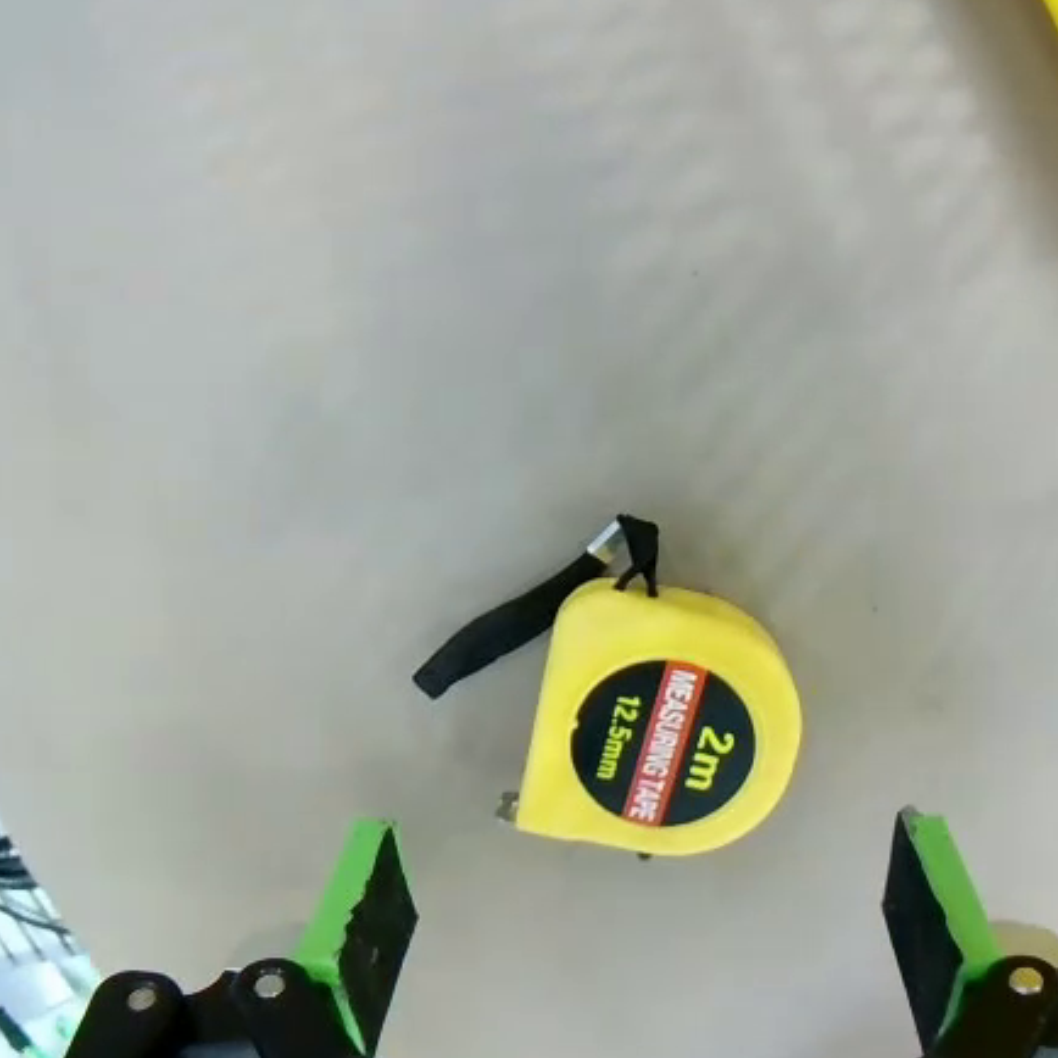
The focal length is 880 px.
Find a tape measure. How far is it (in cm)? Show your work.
Pixel: (666, 727)
Endpoints: (539, 587), (722, 845)
Apparent size = √((722 − 539)² + (845 − 587)²) = 316 px
True size ≈ 7.0 cm
Distance = focal length × true size / apparent size = 880 × 7.0 / 316 = 19.5 cm
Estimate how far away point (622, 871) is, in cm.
21.6
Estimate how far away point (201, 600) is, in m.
0.20
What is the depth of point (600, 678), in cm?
18.0
